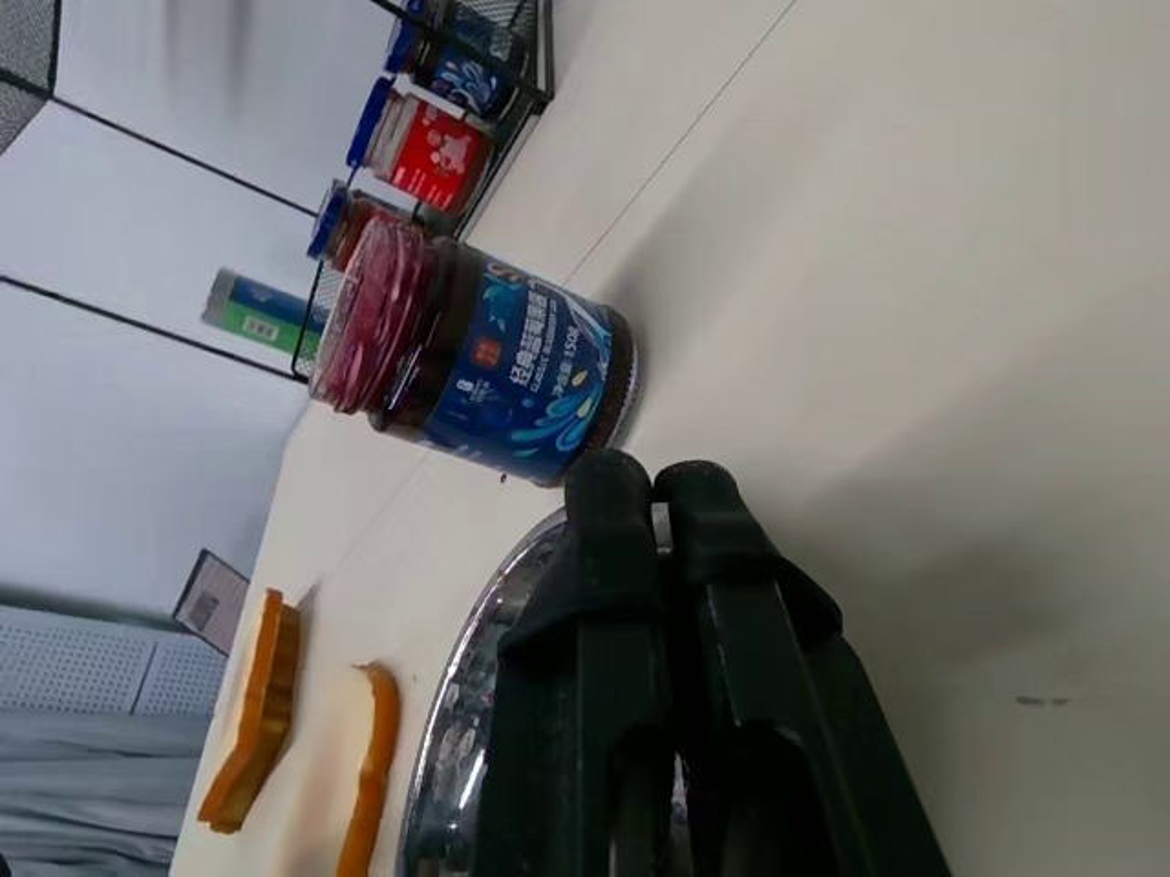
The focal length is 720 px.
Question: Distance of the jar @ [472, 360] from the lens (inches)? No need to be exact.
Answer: 7 in or so.

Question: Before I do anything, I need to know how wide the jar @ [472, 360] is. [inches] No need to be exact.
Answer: Probably around 2 in.

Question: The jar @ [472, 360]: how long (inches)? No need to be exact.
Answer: That's around 3 in.

